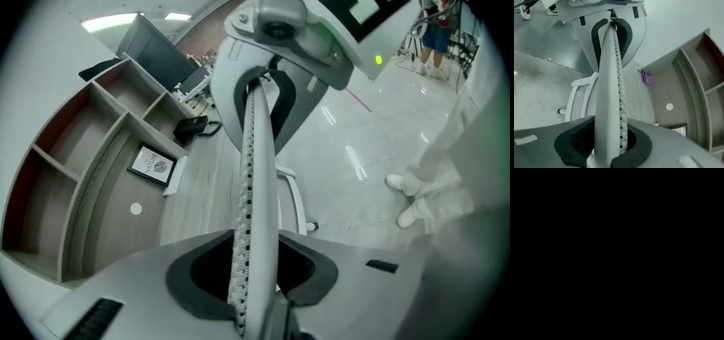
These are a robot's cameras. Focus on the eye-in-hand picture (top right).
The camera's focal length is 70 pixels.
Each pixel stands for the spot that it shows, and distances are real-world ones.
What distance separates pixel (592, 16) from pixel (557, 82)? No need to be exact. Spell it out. ninety-three centimetres
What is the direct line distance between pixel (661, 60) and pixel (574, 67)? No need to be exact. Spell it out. seventy-six centimetres
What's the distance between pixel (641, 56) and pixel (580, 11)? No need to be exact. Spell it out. eighty-two centimetres
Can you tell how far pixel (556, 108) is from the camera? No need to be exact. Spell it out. sixty centimetres
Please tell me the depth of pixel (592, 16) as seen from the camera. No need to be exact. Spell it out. six centimetres
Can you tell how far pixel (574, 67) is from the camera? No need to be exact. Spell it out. sixty-three centimetres
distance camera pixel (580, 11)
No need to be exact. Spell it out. five centimetres
